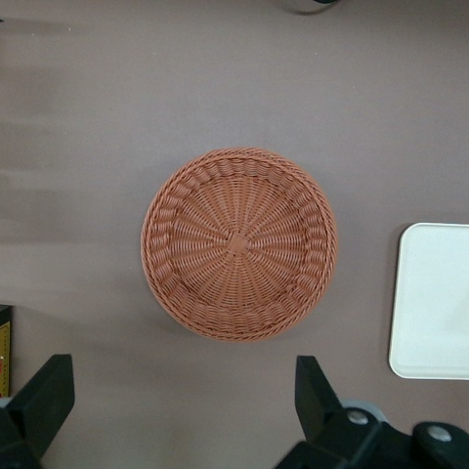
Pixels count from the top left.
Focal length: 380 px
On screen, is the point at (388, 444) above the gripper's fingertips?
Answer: no
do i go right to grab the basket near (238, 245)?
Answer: yes
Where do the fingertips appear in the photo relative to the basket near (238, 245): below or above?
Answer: below
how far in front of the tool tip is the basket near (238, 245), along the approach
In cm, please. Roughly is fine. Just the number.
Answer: 45
